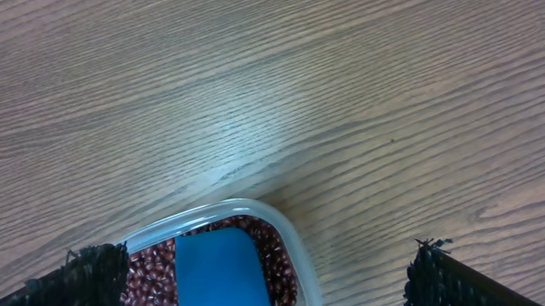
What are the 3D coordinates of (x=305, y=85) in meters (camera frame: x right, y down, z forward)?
(0.031, -0.064, 0.275)

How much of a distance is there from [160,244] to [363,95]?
21.9 cm

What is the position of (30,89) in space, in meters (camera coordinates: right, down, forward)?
(-0.224, -0.059, 0.268)

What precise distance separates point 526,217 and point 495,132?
8.5 cm

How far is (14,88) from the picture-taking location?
26.8 cm

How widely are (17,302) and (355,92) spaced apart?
26.8 centimetres

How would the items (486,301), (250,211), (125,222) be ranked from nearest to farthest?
1. (486,301)
2. (250,211)
3. (125,222)

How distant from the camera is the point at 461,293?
2.85 inches

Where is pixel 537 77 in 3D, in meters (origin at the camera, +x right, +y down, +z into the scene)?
(0.256, -0.073, 0.281)

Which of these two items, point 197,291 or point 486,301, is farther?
point 197,291

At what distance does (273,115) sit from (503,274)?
259mm

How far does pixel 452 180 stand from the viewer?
0.273m

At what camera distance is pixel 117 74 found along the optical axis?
0.890 feet

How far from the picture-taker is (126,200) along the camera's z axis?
0.264 m

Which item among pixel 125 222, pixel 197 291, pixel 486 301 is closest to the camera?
pixel 486 301

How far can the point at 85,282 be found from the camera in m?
0.073

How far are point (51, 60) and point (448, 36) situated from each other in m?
0.378

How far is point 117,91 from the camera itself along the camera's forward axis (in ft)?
0.887

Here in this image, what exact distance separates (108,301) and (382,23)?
302 mm

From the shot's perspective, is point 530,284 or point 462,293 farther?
point 530,284

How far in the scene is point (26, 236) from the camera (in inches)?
10.23

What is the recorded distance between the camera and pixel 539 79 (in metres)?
0.281

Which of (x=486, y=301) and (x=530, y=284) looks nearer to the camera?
(x=486, y=301)
